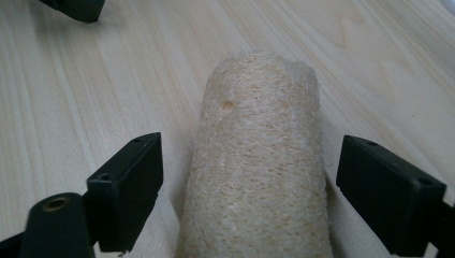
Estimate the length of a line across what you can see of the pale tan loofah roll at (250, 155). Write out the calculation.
Real span ~ 4.2 cm
Edges: (194, 155), (320, 155)
Span in the image = 320 - 194 = 126 px
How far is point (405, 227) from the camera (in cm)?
6.2
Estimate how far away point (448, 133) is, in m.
0.115
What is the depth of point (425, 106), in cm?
12.1
